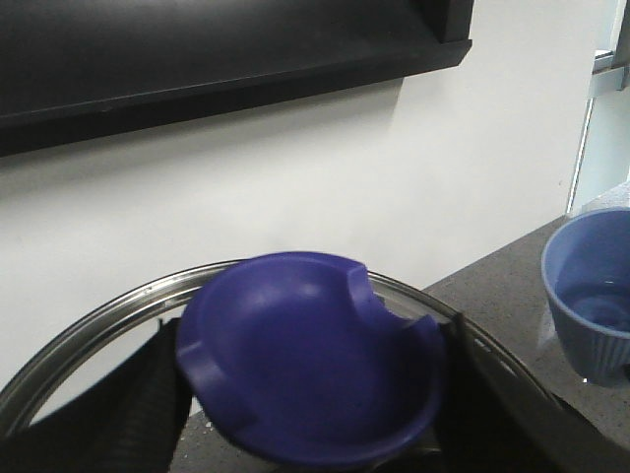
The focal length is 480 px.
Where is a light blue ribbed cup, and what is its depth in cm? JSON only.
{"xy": [587, 253], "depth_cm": 30.3}
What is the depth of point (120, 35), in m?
0.29
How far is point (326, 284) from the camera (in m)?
0.12
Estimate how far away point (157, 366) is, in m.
0.09
